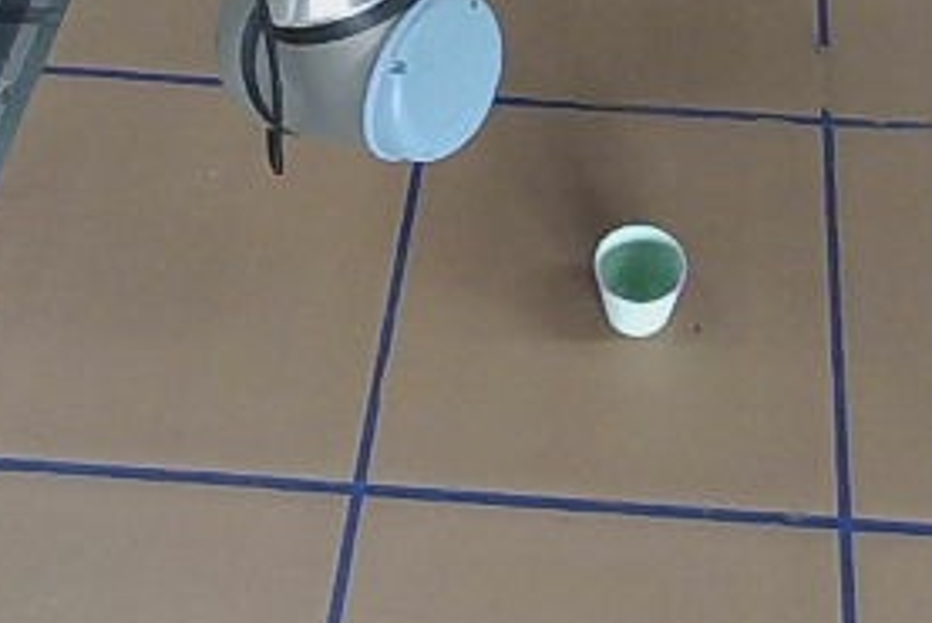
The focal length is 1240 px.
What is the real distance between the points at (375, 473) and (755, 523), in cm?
31.5
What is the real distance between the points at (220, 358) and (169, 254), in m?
0.124
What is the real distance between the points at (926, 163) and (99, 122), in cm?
81.8
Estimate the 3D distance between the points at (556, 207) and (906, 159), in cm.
34.5
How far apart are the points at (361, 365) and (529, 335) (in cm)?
14.9
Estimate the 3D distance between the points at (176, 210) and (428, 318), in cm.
27.2
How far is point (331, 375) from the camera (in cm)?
108.2
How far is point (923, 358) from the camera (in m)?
1.092
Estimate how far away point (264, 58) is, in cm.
83.2
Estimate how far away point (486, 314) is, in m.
1.116
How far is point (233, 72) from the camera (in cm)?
85.9
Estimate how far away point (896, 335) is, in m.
1.105
